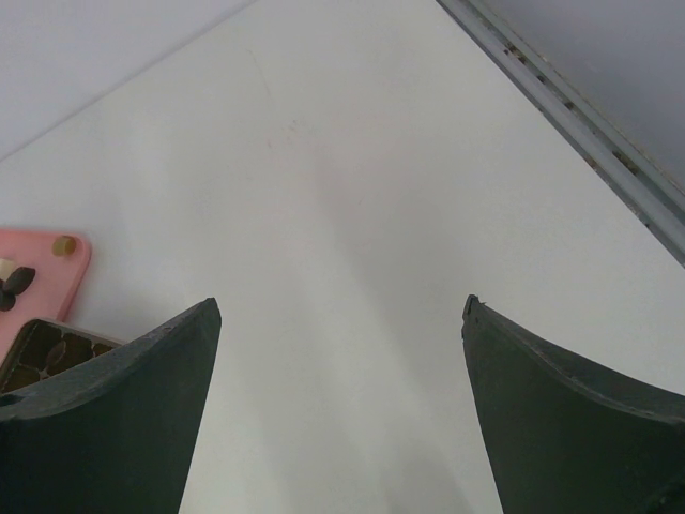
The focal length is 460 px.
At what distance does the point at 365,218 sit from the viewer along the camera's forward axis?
0.438 metres

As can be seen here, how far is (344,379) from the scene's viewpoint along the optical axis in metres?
0.381

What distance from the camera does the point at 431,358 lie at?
0.364m

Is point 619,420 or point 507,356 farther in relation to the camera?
point 507,356

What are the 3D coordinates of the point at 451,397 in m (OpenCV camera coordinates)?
(0.082, 0.107, 0.348)

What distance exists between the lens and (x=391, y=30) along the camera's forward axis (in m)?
0.531

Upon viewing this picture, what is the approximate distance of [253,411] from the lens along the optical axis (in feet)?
1.298

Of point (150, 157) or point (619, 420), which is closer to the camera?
point (619, 420)

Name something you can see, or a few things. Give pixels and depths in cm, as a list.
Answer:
- tin [48,347]: 44.4 cm

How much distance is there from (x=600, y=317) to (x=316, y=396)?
0.229 m

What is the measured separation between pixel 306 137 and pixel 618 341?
0.351 m

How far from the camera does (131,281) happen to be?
50.2 centimetres

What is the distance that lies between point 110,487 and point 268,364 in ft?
1.101

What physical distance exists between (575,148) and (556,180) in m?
0.054

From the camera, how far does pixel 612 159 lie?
417 millimetres

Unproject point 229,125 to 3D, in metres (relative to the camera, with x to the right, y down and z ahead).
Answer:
(-0.135, -0.156, 0.551)

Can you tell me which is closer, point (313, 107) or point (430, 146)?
point (430, 146)

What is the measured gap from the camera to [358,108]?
498 millimetres
